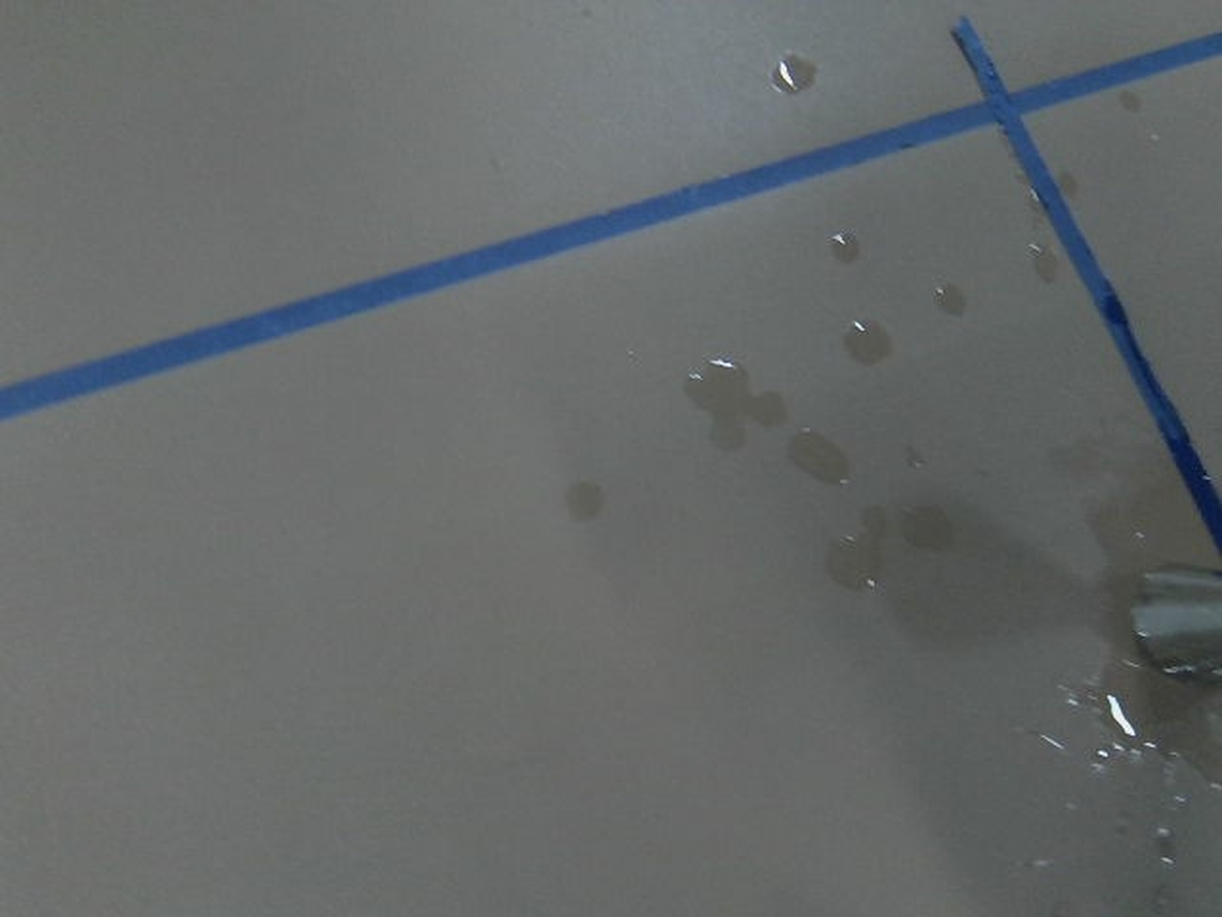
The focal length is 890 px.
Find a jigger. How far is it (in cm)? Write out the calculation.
Location: (1184, 623)
Edge pixels: (1176, 568), (1176, 677)
Size in pixels = 677 − 568 = 109 px
Actual size ≈ 3.7 cm
Distance from the camera = focal length × actual size / size in pixels = 890 × 3.7 / 109 = 30.2 cm
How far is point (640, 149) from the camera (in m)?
0.315
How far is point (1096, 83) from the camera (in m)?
0.356
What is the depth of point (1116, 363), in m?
0.327
